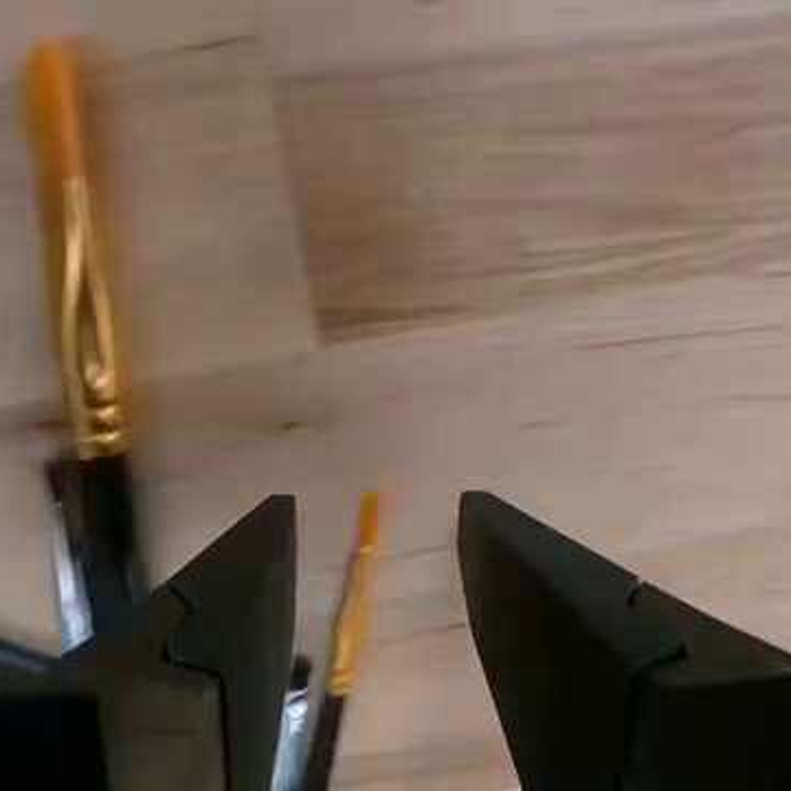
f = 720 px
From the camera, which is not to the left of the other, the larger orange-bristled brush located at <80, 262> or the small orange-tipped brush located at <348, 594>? the small orange-tipped brush
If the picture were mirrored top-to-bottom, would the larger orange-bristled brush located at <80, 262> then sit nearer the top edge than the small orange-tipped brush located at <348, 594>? no
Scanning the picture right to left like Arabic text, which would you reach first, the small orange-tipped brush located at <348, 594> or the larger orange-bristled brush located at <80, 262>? the small orange-tipped brush
